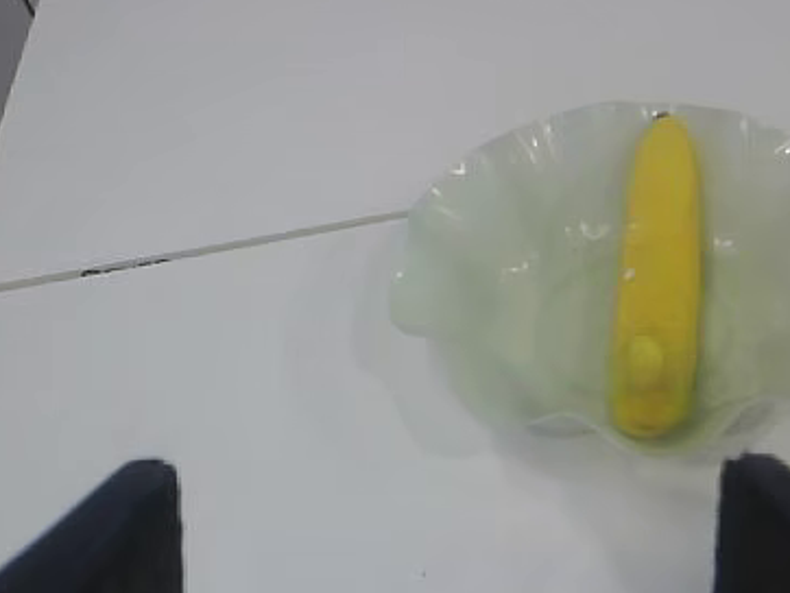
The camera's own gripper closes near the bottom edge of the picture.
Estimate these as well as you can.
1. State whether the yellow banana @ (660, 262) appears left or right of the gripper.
right
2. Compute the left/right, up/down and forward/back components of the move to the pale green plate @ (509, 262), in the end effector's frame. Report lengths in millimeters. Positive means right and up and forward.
[37, -124, 406]
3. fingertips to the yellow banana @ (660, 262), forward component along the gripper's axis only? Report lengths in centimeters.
35.6
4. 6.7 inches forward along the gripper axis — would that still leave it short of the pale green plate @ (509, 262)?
yep
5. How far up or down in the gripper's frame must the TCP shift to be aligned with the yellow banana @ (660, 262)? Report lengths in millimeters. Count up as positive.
-104
